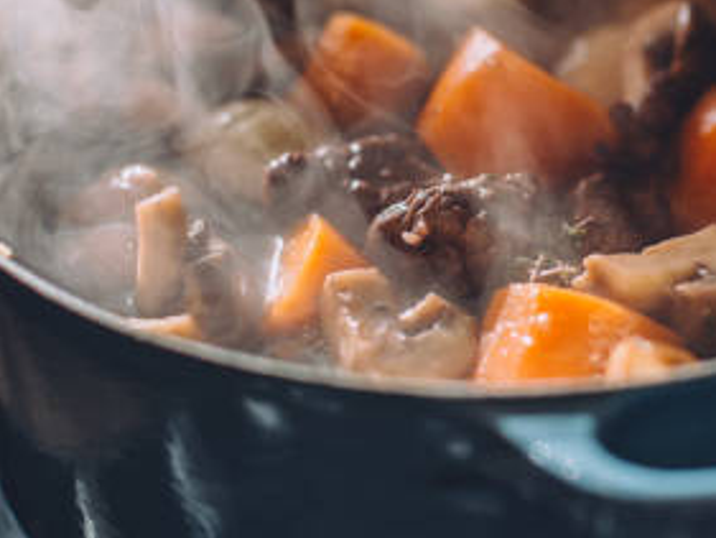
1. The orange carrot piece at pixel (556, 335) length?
1.6 inches
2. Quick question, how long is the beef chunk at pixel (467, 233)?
1.8 inches
